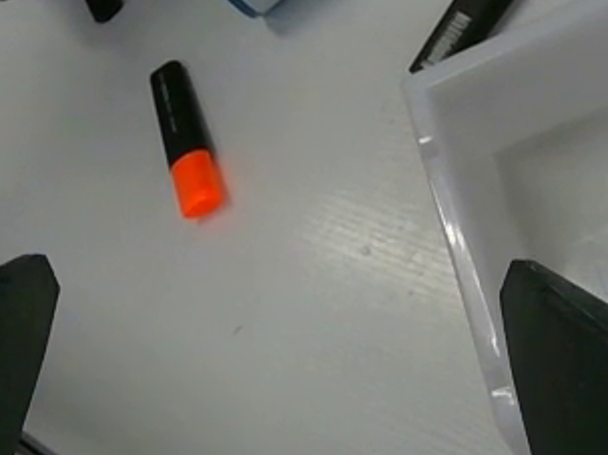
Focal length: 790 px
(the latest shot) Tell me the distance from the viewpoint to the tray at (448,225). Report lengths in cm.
About 29.0 centimeters.
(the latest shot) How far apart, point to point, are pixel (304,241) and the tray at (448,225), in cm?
About 13.4 centimeters.
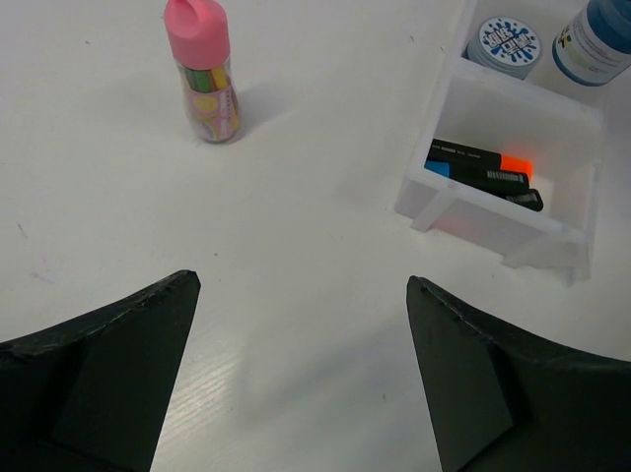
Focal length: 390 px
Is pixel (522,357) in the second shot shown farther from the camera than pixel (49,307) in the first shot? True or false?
False.
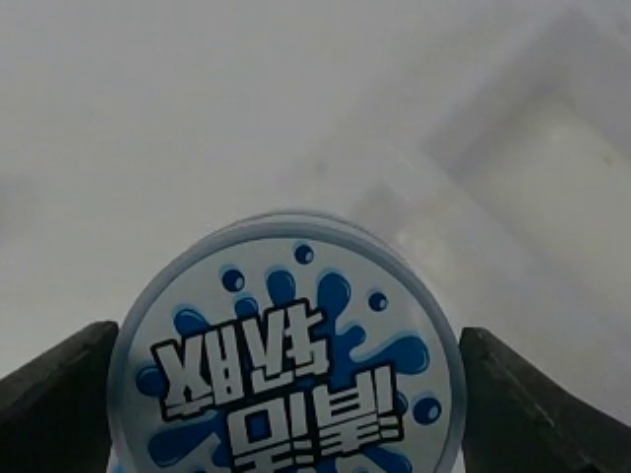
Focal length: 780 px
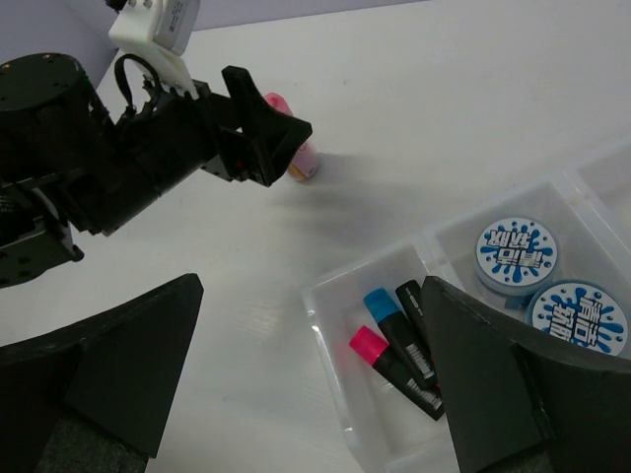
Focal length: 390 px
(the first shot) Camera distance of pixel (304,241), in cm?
About 41.3 centimeters.
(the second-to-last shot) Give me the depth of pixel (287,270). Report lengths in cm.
About 13.5 centimeters.
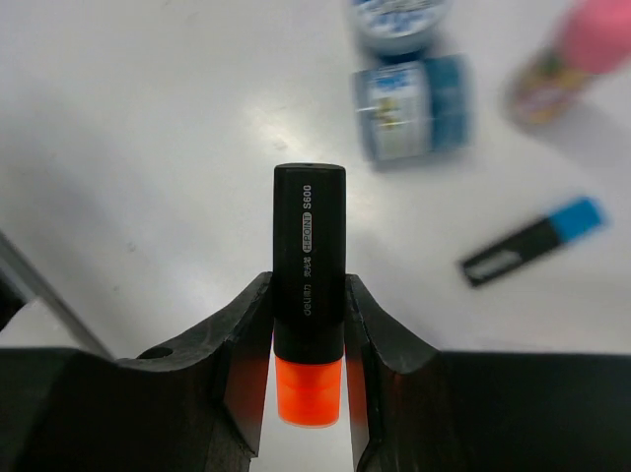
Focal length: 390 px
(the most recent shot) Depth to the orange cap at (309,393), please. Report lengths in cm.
About 14.1 centimeters.
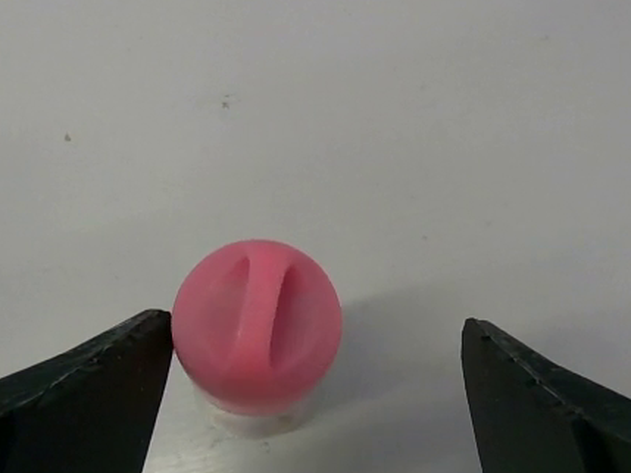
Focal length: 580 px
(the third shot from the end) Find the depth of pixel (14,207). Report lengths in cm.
About 23.7 centimeters.
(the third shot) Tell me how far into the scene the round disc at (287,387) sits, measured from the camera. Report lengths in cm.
About 13.6 centimeters.
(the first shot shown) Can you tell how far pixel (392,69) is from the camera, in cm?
About 40.9 centimeters.
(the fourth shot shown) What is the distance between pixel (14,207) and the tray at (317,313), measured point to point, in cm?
About 23.1 centimeters.
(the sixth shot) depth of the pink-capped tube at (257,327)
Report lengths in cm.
About 13.4 centimeters.
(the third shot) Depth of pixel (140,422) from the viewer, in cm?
About 13.6 centimeters.
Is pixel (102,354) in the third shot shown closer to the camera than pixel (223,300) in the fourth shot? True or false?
True.
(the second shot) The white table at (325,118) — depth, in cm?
About 38.8 centimeters.
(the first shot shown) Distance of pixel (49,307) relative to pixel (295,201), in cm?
About 27.2 centimeters.
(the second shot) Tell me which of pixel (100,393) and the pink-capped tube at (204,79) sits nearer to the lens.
Pixel (100,393).
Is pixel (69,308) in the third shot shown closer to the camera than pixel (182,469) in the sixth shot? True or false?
False.
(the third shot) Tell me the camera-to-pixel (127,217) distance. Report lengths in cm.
About 42.1 centimeters.
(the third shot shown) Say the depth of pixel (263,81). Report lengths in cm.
About 43.6 centimeters.
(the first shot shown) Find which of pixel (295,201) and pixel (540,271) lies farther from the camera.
Pixel (295,201).
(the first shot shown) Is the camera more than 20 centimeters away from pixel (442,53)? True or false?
True.
